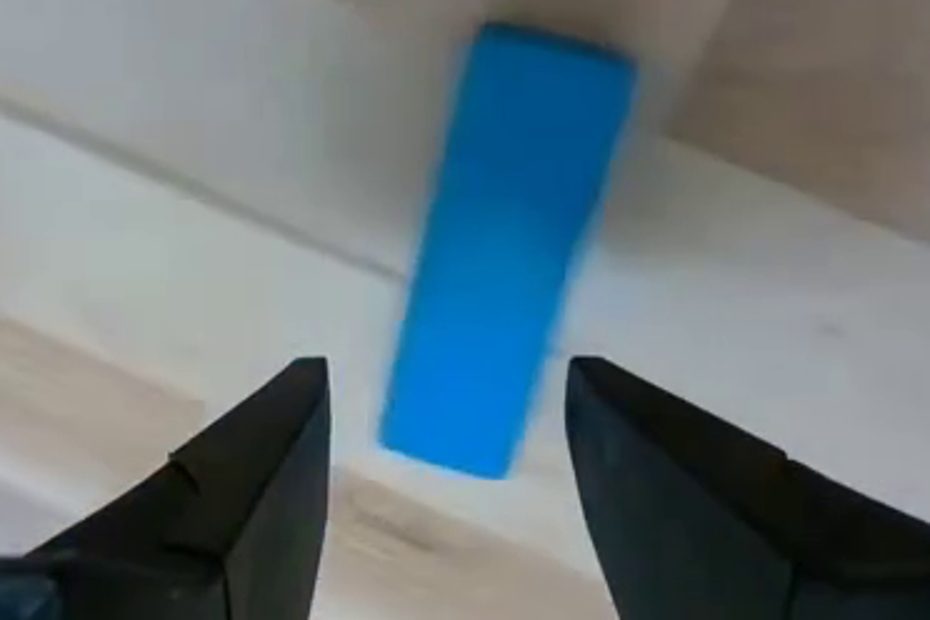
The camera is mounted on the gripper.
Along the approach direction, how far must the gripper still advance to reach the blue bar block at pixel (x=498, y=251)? Approximately 2.3 cm
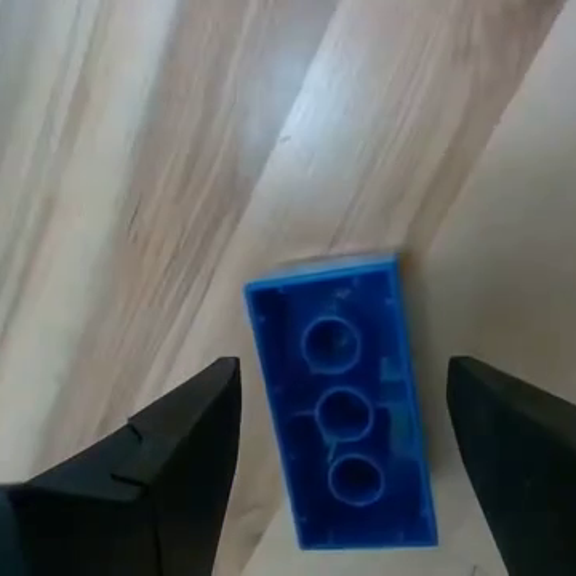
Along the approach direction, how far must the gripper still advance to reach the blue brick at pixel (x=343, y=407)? Approximately 0.9 cm
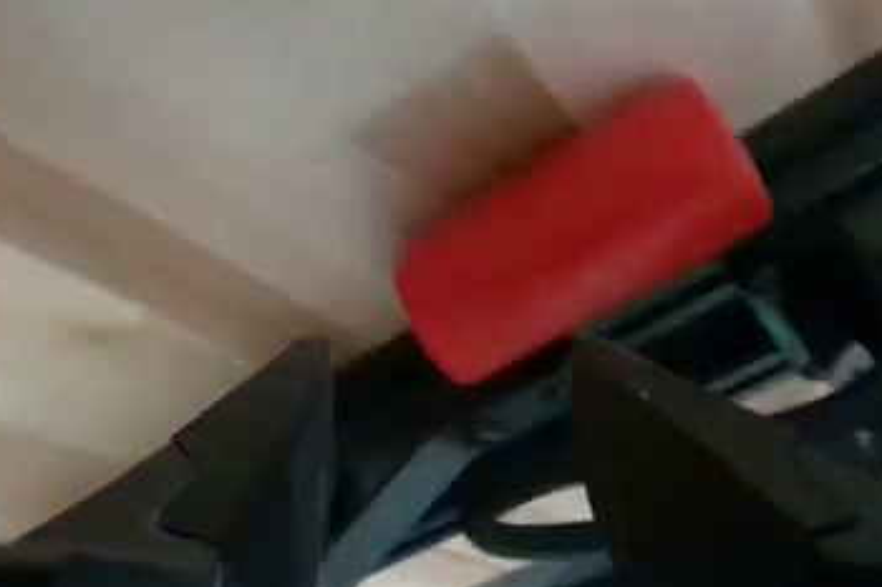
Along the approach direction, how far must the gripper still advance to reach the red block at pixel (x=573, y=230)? Approximately 3.4 cm
